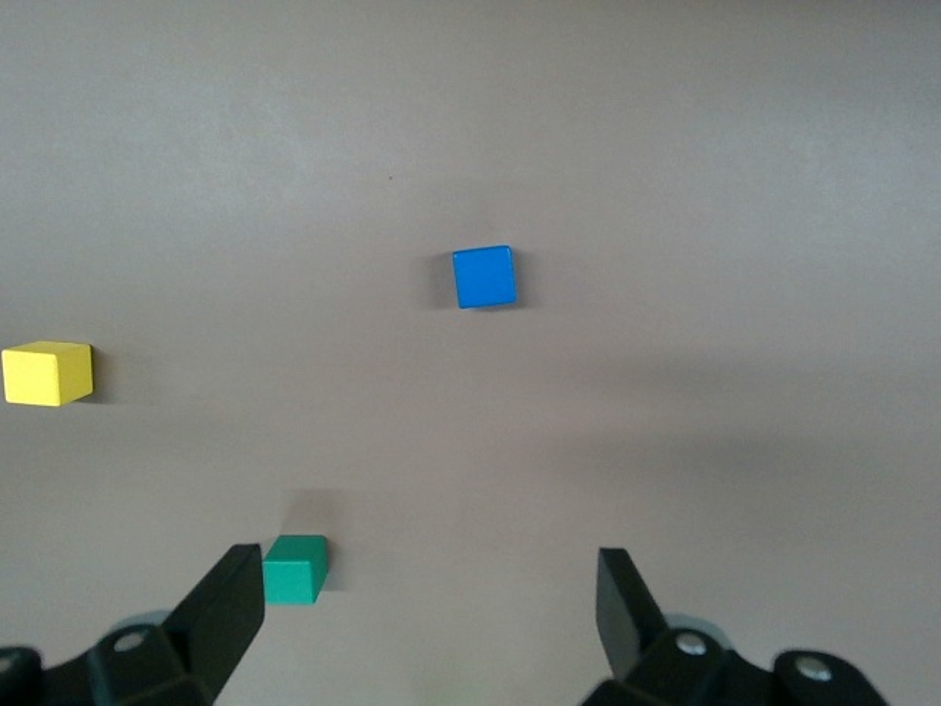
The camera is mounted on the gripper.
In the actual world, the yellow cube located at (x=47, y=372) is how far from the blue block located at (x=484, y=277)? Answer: ~0.403m.
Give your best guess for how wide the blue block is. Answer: ~0.052m.
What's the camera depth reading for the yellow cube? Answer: ~0.509m.
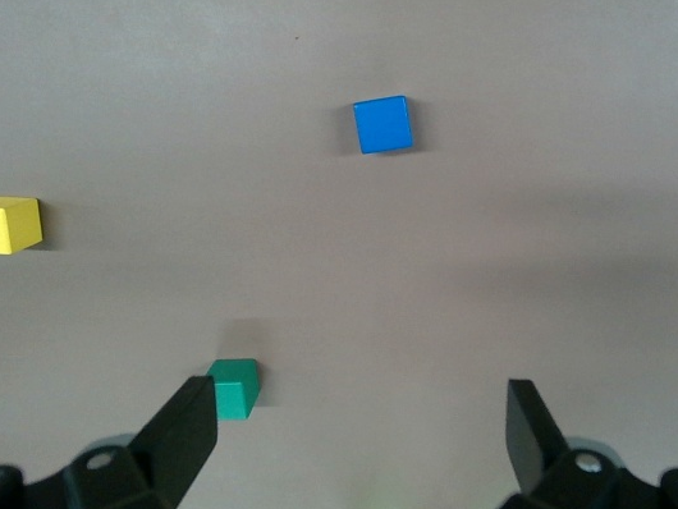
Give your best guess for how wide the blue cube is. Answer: ~0.055m.
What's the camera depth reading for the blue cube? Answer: ~0.473m.
